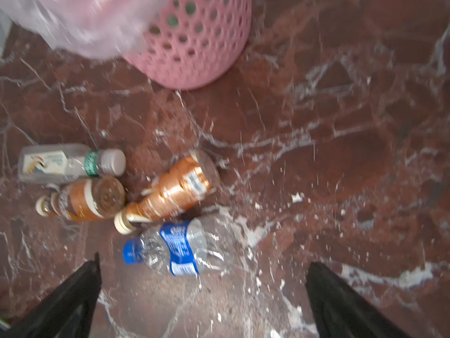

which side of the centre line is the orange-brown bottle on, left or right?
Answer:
left
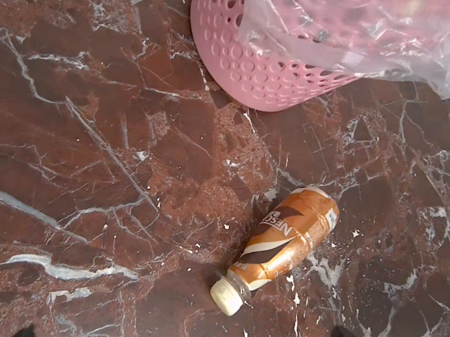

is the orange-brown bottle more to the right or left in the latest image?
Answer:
right
